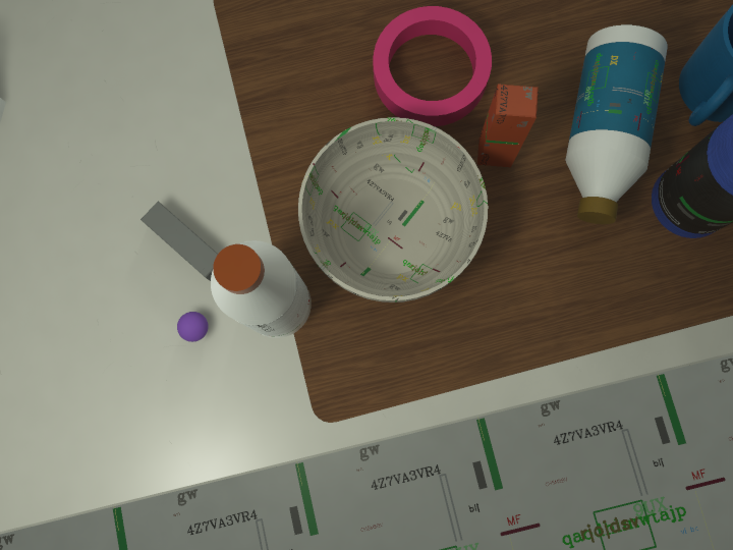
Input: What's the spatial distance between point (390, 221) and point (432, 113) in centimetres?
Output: 9.8 cm
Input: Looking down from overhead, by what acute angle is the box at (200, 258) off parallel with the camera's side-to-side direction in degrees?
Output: 41 degrees
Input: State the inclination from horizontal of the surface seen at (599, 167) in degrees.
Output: 40 degrees
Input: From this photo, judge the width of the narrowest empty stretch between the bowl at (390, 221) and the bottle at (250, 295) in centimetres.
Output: 1.6 cm
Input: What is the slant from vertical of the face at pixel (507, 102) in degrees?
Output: 90 degrees
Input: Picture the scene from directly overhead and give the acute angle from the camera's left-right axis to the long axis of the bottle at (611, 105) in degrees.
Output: 77 degrees
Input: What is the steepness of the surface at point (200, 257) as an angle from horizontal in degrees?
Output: 0 degrees
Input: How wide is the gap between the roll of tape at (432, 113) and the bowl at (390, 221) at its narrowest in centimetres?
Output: 2.8 cm
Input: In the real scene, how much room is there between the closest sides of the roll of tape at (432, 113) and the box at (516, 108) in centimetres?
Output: 2.5 cm
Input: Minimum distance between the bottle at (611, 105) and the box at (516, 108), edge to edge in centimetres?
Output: 4.0 cm
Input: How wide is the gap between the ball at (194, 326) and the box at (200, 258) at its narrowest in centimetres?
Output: 2.9 cm
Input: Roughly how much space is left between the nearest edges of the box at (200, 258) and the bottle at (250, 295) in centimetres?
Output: 2.7 cm
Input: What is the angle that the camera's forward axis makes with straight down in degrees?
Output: 11 degrees
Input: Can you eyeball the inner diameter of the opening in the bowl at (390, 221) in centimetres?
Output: 14.1 cm
